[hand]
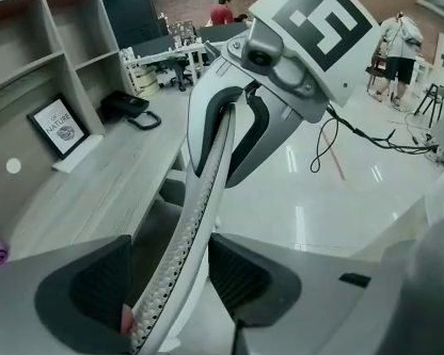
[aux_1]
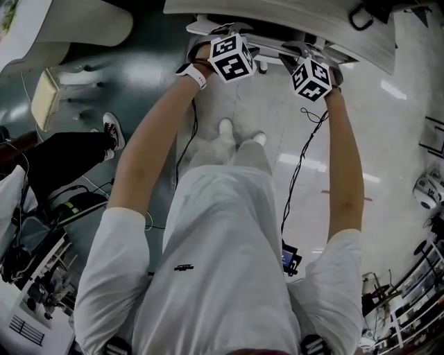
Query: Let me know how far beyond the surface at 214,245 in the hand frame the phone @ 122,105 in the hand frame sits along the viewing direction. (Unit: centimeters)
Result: 43.7 cm
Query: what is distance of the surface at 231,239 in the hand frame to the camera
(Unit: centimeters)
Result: 9.3 cm
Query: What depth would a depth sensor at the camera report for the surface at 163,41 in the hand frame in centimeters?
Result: 184.4 cm
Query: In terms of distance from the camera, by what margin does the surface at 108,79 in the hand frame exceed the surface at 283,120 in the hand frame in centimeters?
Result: 38.8 cm
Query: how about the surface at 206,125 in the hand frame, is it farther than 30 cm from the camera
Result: nope
